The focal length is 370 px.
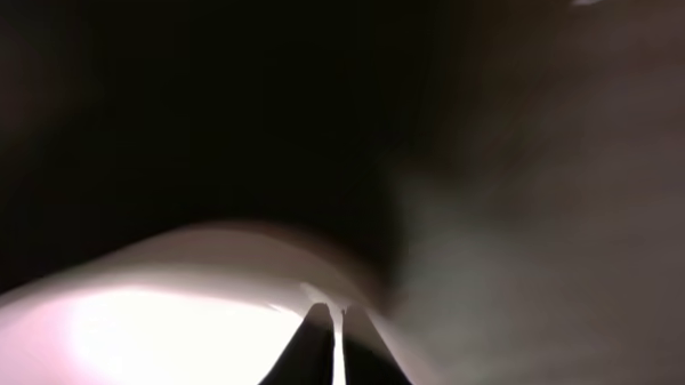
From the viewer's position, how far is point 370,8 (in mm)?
86

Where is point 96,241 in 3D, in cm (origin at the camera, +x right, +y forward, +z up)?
(-6.9, 10.2, -1.4)

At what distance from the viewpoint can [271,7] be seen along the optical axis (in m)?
0.085

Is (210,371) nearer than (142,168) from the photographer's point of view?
No

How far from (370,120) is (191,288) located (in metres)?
0.070

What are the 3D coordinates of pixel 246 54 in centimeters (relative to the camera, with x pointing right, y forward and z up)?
(-2.3, 8.8, 3.3)

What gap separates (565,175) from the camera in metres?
0.102

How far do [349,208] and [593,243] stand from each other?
7.3cm

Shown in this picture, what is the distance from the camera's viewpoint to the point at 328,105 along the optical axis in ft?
0.305

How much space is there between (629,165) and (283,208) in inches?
3.76

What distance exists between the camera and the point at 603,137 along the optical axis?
99mm

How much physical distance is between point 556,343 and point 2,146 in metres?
0.170

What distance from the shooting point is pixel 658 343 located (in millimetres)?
123

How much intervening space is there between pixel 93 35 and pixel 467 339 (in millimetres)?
134

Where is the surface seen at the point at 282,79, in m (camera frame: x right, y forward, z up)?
(-0.015, 0.090, 0.028)

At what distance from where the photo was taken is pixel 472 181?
101 mm

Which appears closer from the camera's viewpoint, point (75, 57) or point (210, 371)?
point (75, 57)

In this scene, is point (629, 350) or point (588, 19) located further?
point (629, 350)

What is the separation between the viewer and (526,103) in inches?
3.73

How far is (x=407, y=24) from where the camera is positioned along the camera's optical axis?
8.8 cm

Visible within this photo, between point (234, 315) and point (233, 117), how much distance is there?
0.060 meters
